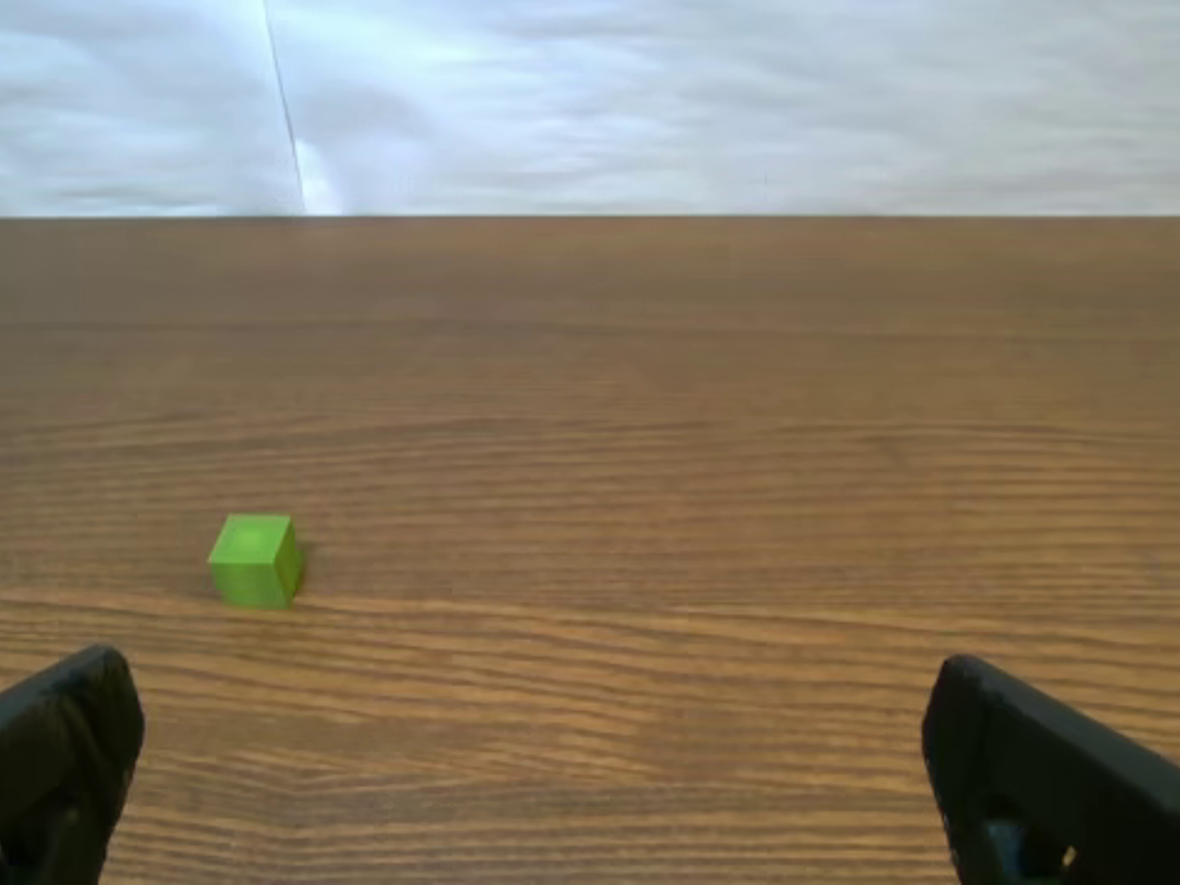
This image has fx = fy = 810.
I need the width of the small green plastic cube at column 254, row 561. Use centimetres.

Somewhere near 3.5 cm.

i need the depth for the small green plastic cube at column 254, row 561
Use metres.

About 0.314 m.

